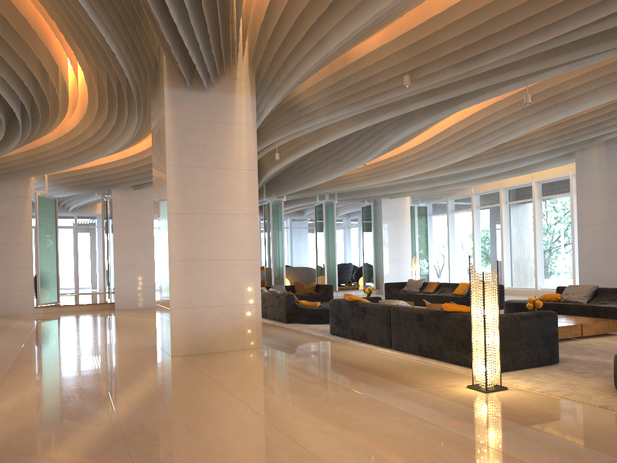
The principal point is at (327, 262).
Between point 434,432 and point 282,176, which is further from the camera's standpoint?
point 282,176

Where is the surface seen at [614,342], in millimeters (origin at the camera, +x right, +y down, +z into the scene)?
(3798, 1060, 7050)

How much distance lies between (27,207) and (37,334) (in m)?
6.56

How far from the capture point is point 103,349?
782 cm

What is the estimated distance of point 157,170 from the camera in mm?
7650

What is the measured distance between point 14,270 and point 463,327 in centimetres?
1359

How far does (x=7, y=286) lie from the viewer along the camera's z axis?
1469 cm

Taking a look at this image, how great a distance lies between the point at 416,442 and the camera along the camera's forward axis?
3.40m

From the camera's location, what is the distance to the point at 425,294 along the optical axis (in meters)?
13.5

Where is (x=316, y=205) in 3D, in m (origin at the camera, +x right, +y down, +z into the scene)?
(-0.40, -2.08, 19.70)

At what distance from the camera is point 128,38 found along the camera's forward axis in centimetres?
604

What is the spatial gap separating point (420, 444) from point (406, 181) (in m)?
13.0

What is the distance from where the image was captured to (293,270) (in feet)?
69.7

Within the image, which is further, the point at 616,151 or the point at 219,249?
the point at 616,151

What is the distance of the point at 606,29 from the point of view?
5.52 m

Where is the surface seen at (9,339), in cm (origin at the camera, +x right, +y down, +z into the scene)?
(-549, 134, 925)

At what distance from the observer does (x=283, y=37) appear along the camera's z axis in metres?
6.13

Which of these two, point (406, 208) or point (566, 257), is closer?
point (566, 257)

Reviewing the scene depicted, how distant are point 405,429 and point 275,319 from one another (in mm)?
7492

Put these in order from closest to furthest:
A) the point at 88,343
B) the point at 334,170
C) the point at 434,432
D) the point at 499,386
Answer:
the point at 434,432
the point at 499,386
the point at 88,343
the point at 334,170

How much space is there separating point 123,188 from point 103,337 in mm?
7762

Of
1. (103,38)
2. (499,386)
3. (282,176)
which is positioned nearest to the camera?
(499,386)

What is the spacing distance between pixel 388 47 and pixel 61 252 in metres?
19.2
